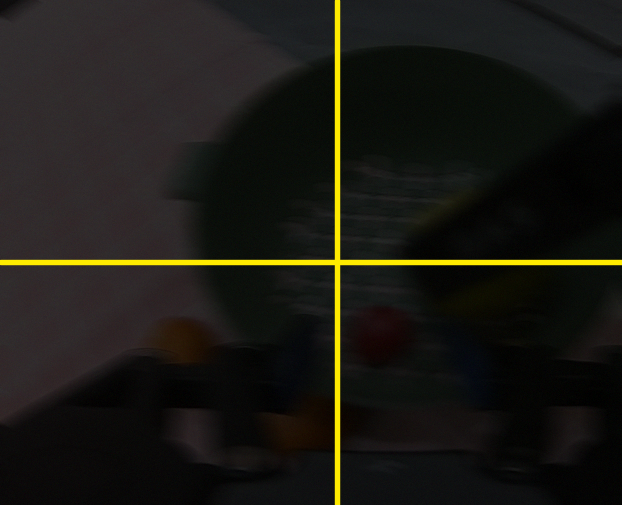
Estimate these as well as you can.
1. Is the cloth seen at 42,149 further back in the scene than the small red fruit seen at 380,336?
yes
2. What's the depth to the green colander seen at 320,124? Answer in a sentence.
It's 25.7 cm away.
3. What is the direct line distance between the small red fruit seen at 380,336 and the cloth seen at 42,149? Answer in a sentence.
The distance is about 35.8 cm.
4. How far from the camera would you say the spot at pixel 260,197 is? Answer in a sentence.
The camera is 24.8 cm from the spot at pixel 260,197.
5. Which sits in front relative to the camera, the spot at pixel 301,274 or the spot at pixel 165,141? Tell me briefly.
Looks like the spot at pixel 301,274.
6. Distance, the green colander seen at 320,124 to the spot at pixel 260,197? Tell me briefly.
Approximately 5.5 cm.
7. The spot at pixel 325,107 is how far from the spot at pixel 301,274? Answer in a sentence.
They're about 9.6 cm apart.
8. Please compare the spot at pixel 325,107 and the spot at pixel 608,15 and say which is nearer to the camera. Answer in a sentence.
That would be the spot at pixel 325,107.
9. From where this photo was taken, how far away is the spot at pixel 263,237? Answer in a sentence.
That's 25.1 cm.
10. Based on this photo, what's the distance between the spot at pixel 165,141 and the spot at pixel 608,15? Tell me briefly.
Approximately 129.5 cm.
